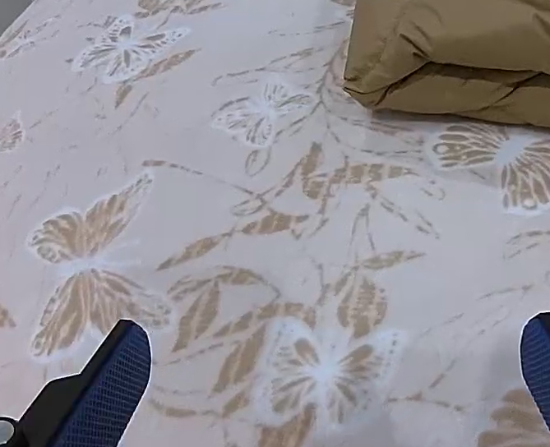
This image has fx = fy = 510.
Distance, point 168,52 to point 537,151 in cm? Between point 168,52 and point 537,151, the distance is 31.9 cm.
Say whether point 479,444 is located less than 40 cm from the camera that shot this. yes
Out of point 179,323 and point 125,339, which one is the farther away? Of point 179,323 and point 125,339, the more distant from the viewpoint is point 179,323.
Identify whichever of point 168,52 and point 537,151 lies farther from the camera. Of point 168,52 and point 537,151, the one sitting further away is point 168,52.
